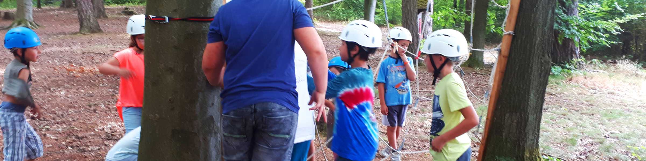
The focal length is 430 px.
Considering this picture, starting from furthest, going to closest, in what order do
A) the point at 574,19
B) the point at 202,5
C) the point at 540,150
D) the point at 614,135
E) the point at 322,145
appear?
the point at 574,19 > the point at 614,135 > the point at 540,150 > the point at 322,145 > the point at 202,5

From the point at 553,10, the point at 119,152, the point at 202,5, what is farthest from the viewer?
the point at 553,10

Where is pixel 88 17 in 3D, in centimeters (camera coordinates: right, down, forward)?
(-873, -235, 1584)

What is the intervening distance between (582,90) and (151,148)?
37.3 ft

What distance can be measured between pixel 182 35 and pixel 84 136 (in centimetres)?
380

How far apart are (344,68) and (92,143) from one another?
326cm

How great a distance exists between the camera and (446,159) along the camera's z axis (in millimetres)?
2789

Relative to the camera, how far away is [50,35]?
1545 cm

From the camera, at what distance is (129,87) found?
3.15 m

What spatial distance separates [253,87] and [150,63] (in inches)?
27.1

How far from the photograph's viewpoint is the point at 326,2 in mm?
36406

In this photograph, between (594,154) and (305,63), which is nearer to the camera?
(305,63)

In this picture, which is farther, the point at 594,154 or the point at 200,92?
the point at 594,154

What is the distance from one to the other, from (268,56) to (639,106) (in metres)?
10.4

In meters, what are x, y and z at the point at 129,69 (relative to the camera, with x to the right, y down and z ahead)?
(-1.45, -0.08, 3.18)

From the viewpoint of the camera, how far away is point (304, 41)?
213 centimetres

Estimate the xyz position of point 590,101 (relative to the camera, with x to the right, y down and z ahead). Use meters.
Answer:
(5.96, 0.47, 9.46)

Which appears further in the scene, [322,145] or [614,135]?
[614,135]

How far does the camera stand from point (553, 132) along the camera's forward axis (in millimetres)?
6531

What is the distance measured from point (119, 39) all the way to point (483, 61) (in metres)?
12.6

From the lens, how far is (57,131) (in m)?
5.42

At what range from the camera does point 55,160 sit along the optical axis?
436 centimetres

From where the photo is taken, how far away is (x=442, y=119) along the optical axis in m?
2.83
